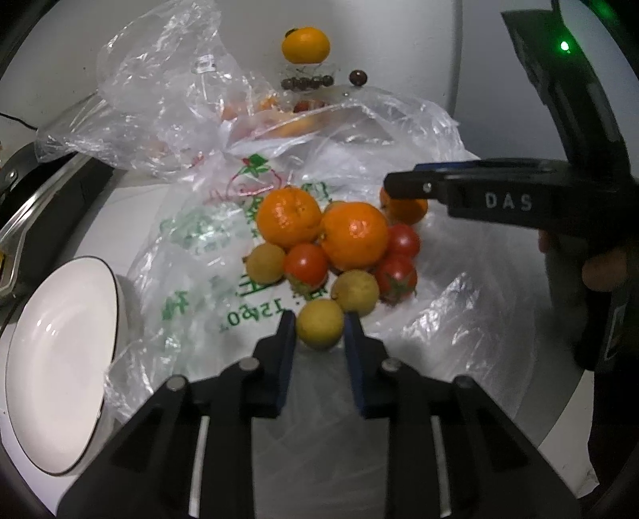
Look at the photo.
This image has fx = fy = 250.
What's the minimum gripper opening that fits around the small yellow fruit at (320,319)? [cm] 2.2 centimetres
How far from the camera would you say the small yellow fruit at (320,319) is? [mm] 110 millimetres
